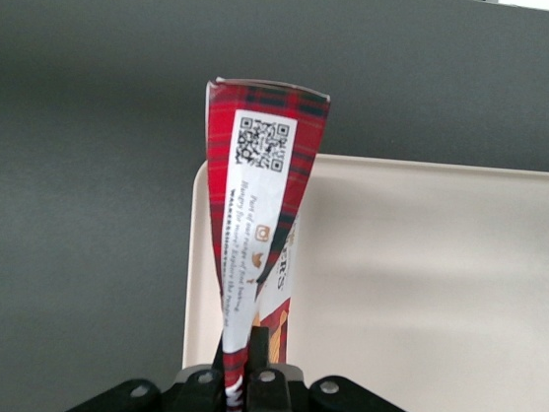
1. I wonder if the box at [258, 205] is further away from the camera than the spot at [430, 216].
no
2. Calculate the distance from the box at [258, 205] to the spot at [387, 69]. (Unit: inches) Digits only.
10.5
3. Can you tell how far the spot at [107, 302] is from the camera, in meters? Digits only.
0.298
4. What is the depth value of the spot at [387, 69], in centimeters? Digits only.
33.0
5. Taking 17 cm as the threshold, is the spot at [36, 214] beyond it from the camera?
yes
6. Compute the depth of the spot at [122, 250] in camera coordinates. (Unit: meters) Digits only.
0.302
